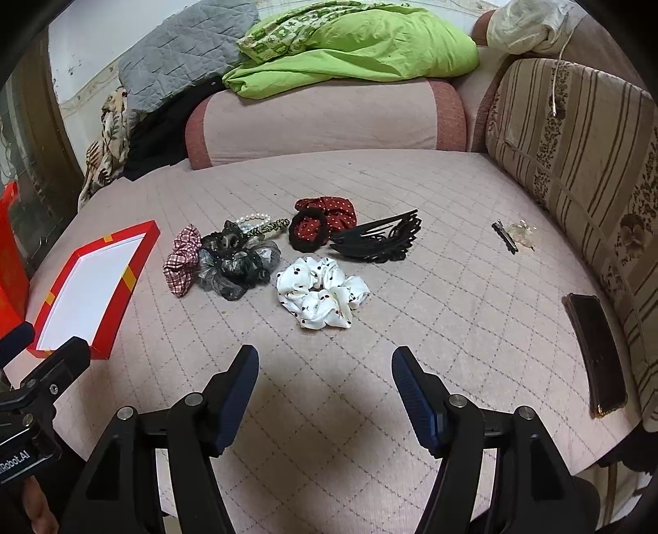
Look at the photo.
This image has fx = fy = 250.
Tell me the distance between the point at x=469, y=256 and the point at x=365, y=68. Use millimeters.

Just about 522 mm.

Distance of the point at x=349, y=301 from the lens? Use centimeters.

Maybe 20.9 cm.

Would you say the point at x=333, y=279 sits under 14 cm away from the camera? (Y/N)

N.

